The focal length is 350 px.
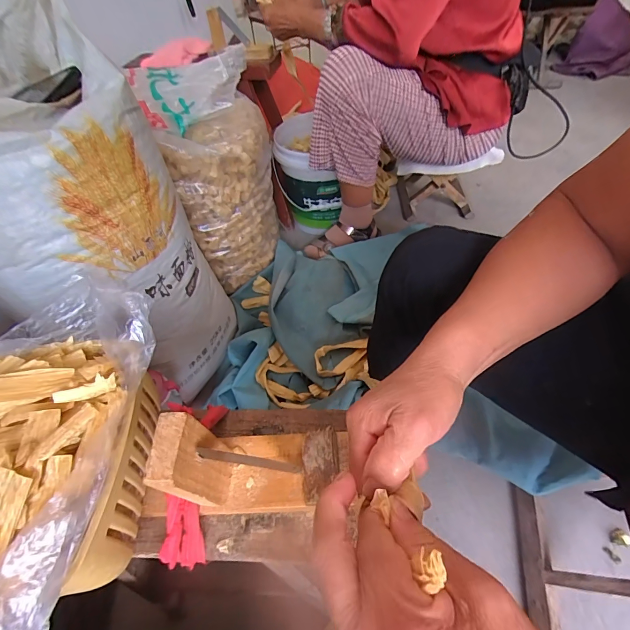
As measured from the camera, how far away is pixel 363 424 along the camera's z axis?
227mm

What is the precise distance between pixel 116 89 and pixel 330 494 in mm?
503

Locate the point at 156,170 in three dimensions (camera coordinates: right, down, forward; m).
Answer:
(-0.226, -0.206, 0.499)

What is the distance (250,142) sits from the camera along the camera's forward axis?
0.73 meters

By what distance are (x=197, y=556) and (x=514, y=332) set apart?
311 millimetres

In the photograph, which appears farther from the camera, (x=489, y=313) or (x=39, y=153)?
(x=39, y=153)

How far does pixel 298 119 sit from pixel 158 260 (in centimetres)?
74.0

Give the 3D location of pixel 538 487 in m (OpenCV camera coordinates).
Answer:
(0.333, 0.257, 0.520)

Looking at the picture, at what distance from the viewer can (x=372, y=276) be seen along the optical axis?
80.6 cm

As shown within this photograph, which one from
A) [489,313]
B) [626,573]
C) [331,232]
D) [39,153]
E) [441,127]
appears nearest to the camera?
[489,313]

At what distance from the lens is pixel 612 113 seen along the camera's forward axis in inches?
53.24

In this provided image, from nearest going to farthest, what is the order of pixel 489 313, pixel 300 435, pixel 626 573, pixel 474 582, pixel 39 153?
pixel 474 582 → pixel 489 313 → pixel 300 435 → pixel 39 153 → pixel 626 573

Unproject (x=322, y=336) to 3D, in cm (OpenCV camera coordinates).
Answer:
(1.6, 4.6, 73.4)

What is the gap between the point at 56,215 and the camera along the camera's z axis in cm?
40.3

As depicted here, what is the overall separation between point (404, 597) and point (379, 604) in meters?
0.01

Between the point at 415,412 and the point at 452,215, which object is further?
the point at 452,215

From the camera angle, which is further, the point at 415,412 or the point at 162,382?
the point at 162,382

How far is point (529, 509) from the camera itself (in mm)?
563

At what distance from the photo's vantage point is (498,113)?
2.539 feet

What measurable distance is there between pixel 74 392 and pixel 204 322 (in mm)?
403

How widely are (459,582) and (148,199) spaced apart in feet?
1.71

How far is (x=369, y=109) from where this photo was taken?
28.15 inches

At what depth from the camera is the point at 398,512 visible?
0.610 ft
